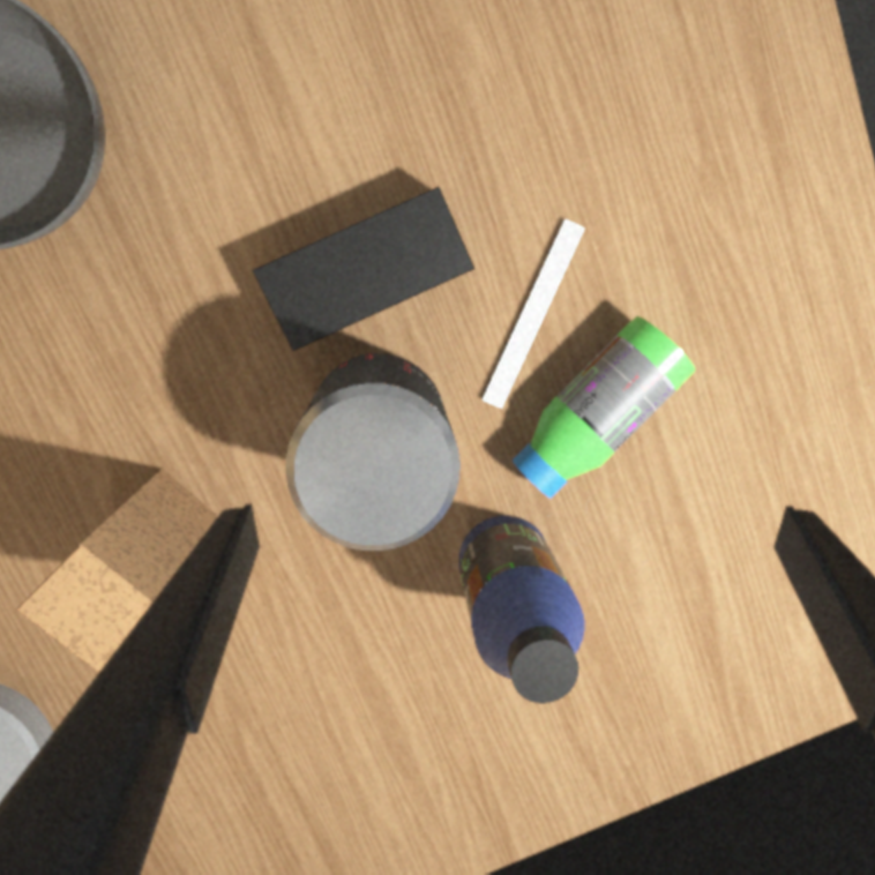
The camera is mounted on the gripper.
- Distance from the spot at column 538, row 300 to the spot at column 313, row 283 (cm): 12 centimeters
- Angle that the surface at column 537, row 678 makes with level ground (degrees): 0°
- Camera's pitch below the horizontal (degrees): 76°
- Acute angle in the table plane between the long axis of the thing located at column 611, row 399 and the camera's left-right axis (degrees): 46°
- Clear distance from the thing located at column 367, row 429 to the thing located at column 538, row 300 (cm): 2 centimeters
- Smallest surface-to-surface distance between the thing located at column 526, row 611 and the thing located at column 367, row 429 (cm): 5 centimeters
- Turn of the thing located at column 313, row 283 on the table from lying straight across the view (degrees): 25°
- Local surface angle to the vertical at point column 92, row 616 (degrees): 90°
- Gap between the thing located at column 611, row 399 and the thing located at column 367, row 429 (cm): 4 centimeters
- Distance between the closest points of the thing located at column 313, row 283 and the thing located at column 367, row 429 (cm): 2 centimeters
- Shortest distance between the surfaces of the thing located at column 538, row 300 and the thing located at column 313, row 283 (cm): 4 centimeters
